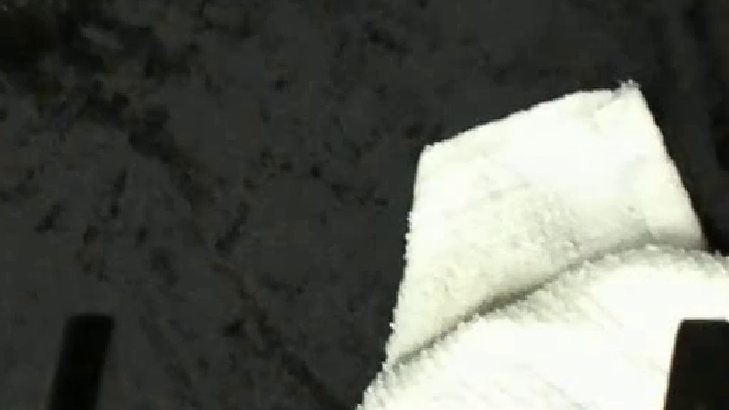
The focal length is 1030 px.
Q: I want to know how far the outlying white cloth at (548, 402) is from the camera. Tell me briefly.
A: The camera sees the outlying white cloth at (548, 402) at a depth of 28.6 cm.
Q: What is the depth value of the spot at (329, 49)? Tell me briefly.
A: From the viewpoint of this photo, the spot at (329, 49) is 32.0 cm away.
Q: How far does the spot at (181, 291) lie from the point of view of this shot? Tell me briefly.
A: The range from the camera to the spot at (181, 291) is 36.6 cm.
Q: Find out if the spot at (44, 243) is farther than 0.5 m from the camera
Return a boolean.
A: false
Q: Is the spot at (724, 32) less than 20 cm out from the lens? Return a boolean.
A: false
